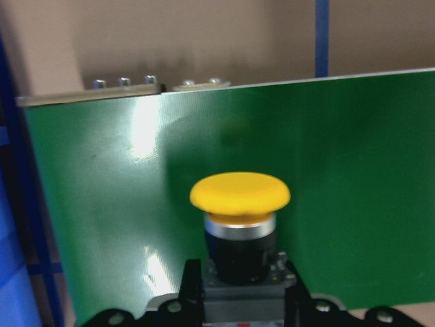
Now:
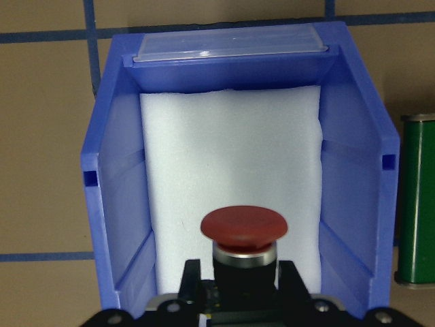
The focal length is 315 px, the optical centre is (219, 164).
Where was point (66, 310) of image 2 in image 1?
out of view
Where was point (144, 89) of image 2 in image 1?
out of view
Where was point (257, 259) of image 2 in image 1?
moved
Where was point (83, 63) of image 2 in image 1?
out of view
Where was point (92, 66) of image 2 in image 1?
out of view
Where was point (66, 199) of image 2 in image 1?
out of view
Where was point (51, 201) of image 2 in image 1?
out of view
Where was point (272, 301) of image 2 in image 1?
on the gripper
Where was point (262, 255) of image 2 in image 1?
moved
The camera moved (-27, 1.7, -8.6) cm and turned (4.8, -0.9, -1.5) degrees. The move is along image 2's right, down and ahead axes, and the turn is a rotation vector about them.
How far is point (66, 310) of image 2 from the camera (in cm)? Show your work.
Same point in image 1: out of view, so can't triangulate
Depth ≈ 36.8 cm
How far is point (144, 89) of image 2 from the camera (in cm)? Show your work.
Same point in image 1: out of view, so can't triangulate
Depth ≈ 29.5 cm
